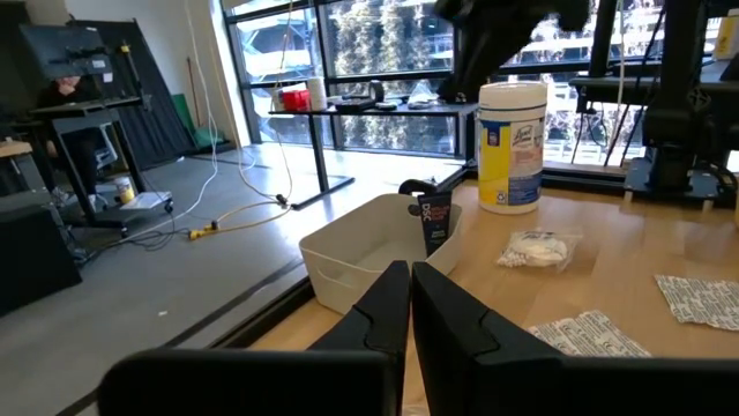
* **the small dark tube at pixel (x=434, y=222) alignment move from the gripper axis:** right: 7.0 centimeters, then down: 12.7 centimeters
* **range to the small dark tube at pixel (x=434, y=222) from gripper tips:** 39.2 centimeters
